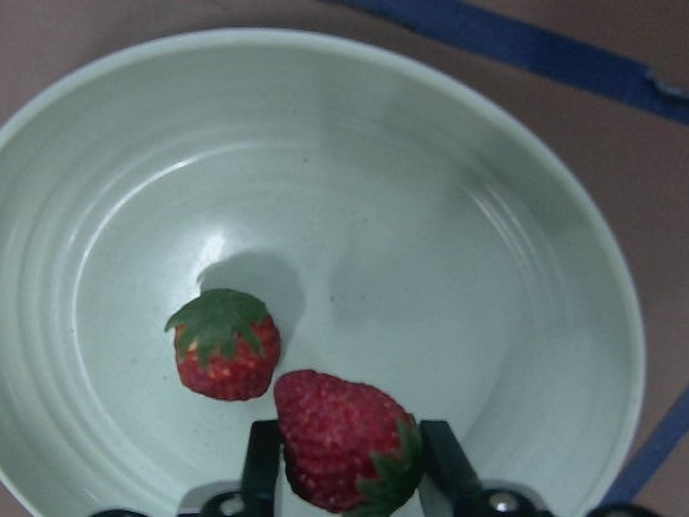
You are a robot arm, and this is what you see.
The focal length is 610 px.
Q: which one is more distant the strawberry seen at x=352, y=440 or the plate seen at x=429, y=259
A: The plate
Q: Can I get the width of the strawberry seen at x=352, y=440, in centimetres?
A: 3.4 centimetres
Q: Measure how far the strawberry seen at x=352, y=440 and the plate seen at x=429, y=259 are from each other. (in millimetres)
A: 58 millimetres
